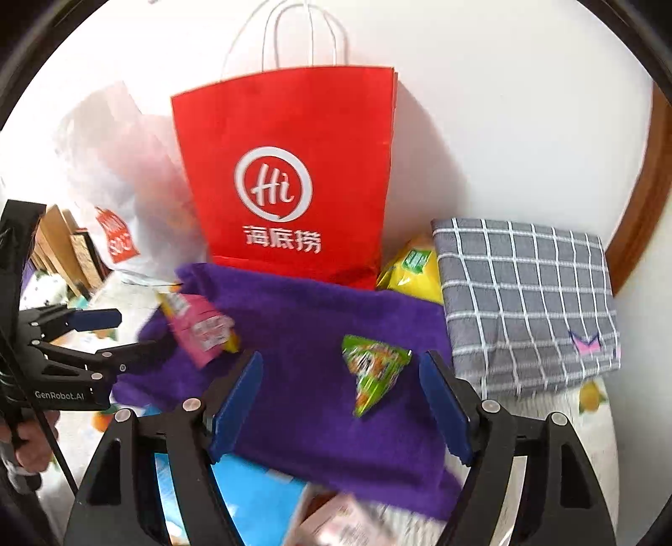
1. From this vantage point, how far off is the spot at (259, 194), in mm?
Around 246 mm.
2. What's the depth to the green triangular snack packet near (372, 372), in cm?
I'd say 20.8 cm.
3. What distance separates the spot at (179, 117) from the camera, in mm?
188 mm or so.
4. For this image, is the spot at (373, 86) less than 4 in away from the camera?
no
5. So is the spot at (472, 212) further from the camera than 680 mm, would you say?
no
